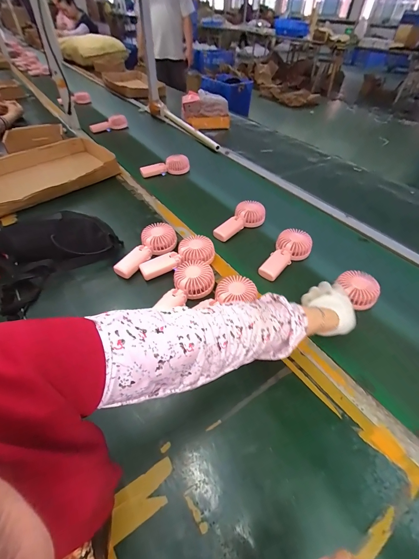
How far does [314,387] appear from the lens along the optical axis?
446 millimetres

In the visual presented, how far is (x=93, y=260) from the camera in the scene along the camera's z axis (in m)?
0.617

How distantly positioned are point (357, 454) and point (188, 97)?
1.427 m

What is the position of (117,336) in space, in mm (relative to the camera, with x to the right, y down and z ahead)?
(-82, 51, 233)

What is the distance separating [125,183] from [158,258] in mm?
426

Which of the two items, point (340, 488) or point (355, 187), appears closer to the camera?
point (340, 488)

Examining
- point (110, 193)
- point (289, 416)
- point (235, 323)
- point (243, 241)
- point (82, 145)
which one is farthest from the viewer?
point (82, 145)

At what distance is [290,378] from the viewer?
45.5 centimetres

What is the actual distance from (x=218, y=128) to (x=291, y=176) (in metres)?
0.485

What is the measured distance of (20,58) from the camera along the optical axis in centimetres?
156.1

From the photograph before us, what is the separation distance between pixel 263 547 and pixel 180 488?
0.387 feet

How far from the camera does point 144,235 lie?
25.63 inches

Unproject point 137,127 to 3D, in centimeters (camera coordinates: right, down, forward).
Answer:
(-35.4, -74.9, 129.8)

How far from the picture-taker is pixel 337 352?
0.491 metres

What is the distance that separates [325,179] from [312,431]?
2.986 ft

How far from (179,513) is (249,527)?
0.291 feet

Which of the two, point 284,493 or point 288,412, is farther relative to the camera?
point 288,412

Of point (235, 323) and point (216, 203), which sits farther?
point (216, 203)

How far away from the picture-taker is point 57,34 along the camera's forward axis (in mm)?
1779

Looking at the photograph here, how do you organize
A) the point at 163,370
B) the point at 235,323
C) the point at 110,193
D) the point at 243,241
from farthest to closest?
the point at 110,193 > the point at 243,241 > the point at 235,323 > the point at 163,370

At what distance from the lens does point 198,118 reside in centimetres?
128.0

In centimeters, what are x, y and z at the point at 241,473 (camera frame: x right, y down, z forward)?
(4.4, 26.9, 36.4)

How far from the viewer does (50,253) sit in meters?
0.594
